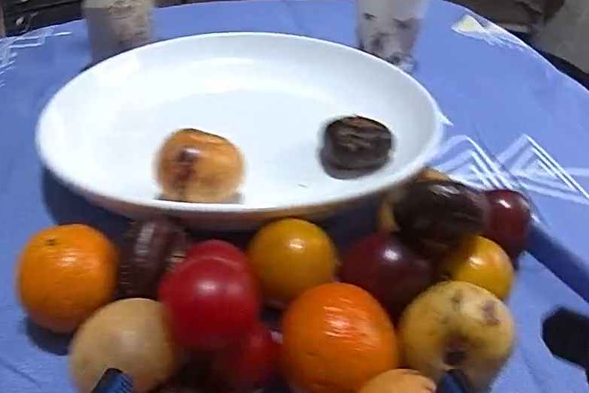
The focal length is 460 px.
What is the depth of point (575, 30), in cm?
131.4
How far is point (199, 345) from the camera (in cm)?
14.0
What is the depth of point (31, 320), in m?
0.173
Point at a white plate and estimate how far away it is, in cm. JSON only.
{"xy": [108, 122], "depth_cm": 29.8}
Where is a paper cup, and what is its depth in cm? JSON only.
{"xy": [390, 13], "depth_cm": 35.5}
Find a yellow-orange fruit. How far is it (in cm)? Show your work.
Pixel: (200, 164)
Edge pixels: (155, 163), (244, 169)
Size in pixels = sqrt((244 - 155)^2 + (169 - 163)^2) = 89 px
Physical size: about 4.3 cm
Distance from the camera = focal length * physical size / size in pixels = 460 * 4.3 / 89 = 22.2 cm
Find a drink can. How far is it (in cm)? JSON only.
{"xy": [119, 16], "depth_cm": 34.0}
